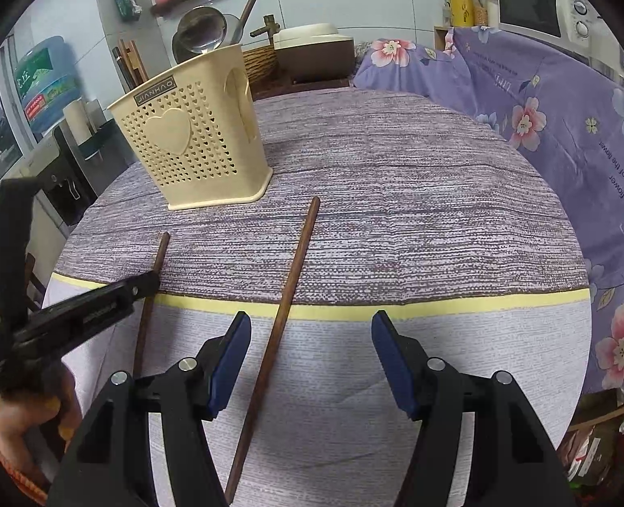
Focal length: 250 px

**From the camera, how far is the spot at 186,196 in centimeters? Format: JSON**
{"estimate_cm": 25.6}

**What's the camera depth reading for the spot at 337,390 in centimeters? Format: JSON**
{"estimate_cm": 12.5}

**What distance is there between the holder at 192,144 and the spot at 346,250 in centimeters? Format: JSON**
{"estimate_cm": 17.0}

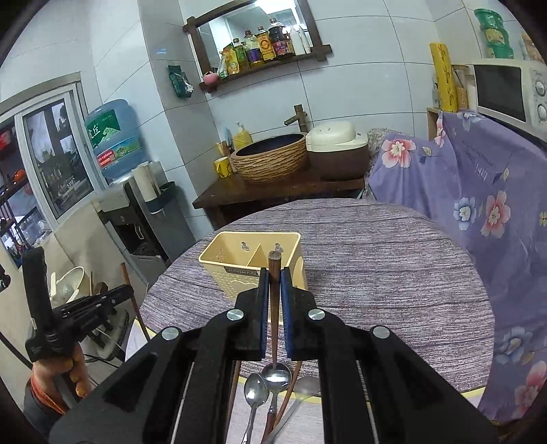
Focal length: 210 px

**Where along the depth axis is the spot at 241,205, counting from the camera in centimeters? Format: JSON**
{"estimate_cm": 114.7}

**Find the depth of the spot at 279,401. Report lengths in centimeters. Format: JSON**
{"estimate_cm": 21.8}

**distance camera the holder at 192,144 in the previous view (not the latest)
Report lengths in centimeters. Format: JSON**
{"estimate_cm": 19.8}

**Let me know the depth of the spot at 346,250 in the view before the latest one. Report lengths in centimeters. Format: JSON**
{"estimate_cm": 18.8}

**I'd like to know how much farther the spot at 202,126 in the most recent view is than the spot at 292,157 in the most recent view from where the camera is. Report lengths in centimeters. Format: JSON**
{"estimate_cm": 24.7}

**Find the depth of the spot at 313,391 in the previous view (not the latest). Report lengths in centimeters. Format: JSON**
{"estimate_cm": 12.7}

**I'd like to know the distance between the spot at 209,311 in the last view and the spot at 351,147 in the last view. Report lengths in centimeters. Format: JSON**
{"estimate_cm": 64.8}

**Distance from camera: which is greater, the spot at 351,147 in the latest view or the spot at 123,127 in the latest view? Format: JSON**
{"estimate": "spot at 123,127 in the latest view"}

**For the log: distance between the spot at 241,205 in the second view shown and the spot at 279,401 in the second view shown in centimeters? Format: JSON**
{"estimate_cm": 100.8}

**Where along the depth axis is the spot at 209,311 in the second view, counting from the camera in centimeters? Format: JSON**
{"estimate_cm": 39.8}

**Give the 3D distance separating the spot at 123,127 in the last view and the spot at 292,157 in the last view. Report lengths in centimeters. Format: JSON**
{"estimate_cm": 82.8}

